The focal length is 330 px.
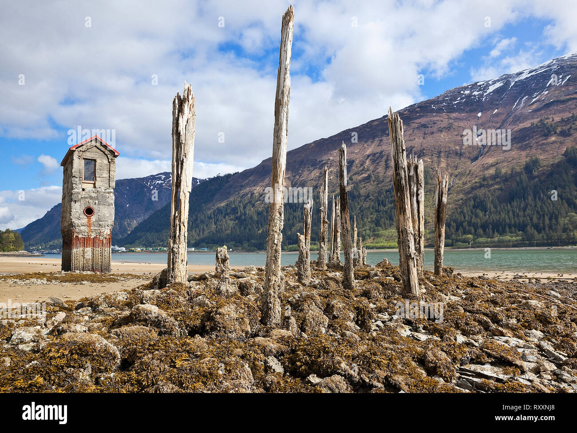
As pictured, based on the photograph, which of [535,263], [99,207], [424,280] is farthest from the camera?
[535,263]

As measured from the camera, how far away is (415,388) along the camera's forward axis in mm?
5523

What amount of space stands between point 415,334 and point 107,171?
21543 mm

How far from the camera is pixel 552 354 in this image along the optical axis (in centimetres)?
766

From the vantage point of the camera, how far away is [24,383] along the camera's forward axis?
482cm

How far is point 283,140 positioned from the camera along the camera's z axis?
873cm

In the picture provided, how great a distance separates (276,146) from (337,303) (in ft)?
16.2

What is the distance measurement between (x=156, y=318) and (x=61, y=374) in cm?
239

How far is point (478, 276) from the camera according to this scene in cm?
2405

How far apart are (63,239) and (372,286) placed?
2095 centimetres

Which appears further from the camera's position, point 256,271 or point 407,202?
point 256,271

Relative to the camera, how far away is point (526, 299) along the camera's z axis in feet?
44.0

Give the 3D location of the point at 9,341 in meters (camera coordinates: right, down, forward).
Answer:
(-5.47, 2.44, 6.47)

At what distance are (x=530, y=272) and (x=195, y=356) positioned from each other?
127 feet

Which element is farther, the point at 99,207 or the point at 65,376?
the point at 99,207

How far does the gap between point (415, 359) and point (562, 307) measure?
9670mm

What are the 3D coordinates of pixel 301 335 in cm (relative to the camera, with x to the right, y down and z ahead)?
(30, 275, 764)

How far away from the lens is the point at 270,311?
8.34m

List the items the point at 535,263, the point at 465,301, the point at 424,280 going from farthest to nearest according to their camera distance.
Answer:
1. the point at 535,263
2. the point at 424,280
3. the point at 465,301

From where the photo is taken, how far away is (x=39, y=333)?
22.4 ft

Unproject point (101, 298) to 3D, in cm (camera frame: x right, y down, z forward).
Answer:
(-550, 242, 970)

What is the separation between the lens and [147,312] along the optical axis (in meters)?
7.55

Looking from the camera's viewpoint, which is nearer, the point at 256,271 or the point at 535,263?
the point at 256,271
